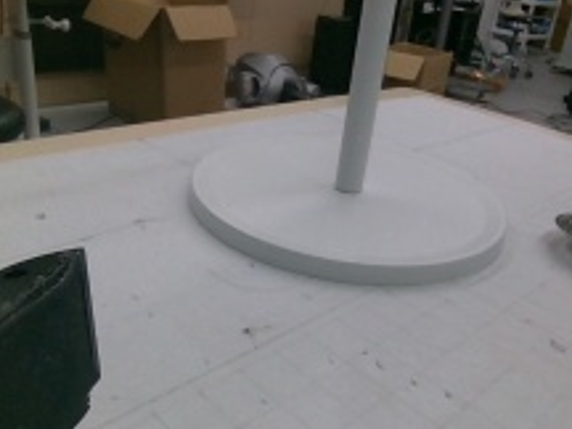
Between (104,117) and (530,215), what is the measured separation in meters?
2.233

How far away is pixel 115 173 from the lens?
41.4cm

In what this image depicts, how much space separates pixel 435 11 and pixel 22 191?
3.267 m

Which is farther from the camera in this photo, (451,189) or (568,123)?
(568,123)

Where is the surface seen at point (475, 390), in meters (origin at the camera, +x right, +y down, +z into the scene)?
(0.080, 0.074, 0.236)

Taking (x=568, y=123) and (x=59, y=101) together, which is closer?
(x=59, y=101)

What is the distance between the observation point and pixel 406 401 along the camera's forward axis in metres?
0.225

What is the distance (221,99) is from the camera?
7.589 feet

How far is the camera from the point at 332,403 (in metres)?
0.220

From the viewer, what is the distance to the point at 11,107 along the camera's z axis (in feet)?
3.717

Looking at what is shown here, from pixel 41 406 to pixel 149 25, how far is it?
85.88 inches

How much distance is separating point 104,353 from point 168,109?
202.8 centimetres

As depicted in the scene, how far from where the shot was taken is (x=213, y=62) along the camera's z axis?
7.287 feet

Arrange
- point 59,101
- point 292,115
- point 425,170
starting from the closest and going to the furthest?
1. point 425,170
2. point 292,115
3. point 59,101

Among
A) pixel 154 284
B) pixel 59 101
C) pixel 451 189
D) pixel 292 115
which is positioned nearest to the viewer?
pixel 154 284

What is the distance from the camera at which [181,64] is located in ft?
7.032

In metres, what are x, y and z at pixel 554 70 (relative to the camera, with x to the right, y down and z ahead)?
(1.713, -0.917, 3.634)

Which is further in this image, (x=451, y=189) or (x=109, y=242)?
(x=451, y=189)

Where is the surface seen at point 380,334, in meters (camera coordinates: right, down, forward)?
(0.044, 0.056, 0.265)

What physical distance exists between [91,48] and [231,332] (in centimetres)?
242.1

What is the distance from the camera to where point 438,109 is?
0.721m

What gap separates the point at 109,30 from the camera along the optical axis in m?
2.304

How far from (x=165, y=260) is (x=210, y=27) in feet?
6.346
